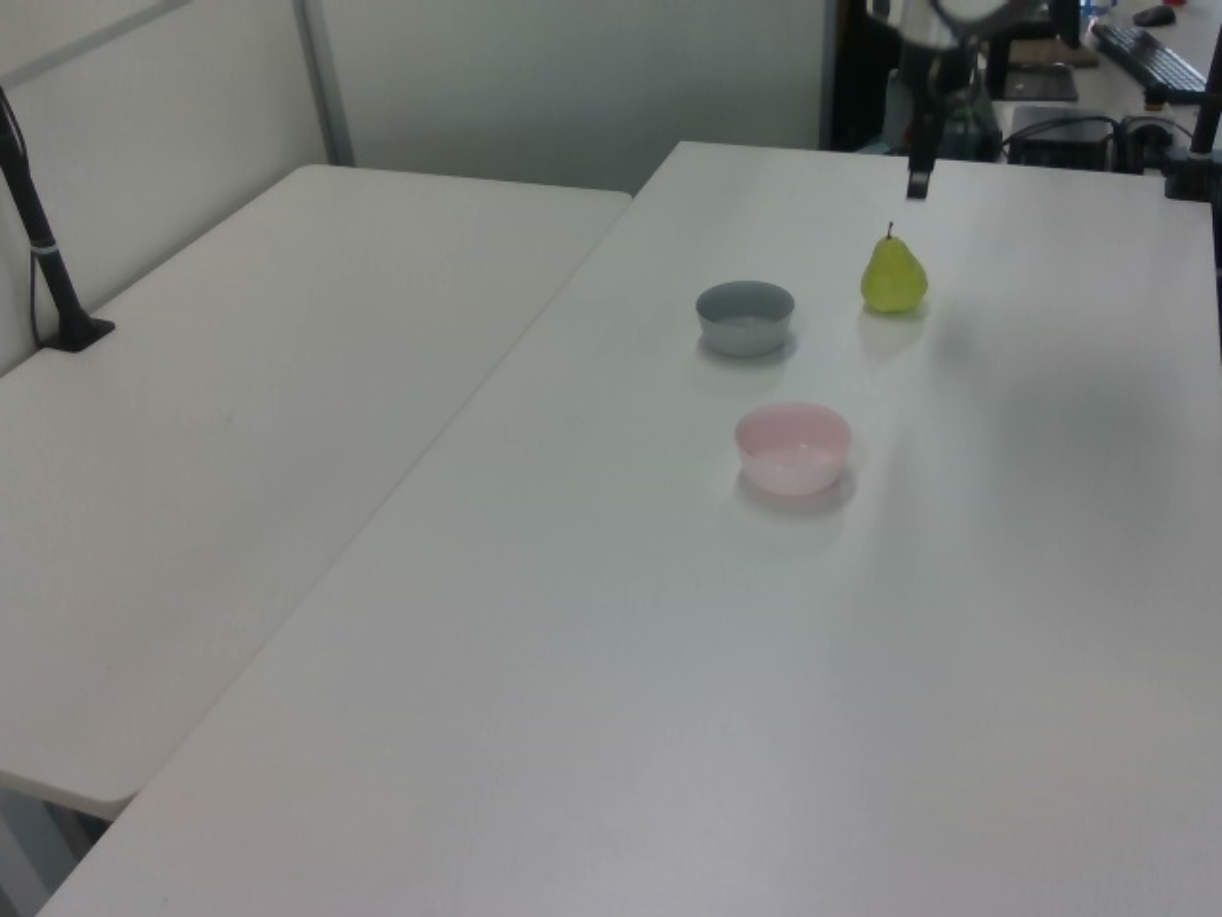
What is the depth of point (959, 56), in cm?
118.7
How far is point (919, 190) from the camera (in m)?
1.263
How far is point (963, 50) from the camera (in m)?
1.196
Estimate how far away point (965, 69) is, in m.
1.201
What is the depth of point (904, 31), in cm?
118.7
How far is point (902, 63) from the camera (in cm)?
122.0
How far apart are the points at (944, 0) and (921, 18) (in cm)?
12.4
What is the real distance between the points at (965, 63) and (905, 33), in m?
0.070
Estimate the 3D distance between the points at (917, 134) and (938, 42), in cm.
9.1
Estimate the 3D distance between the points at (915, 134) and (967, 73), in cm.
8.3
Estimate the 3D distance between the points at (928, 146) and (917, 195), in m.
0.069
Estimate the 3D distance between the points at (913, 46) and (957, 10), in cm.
17.6
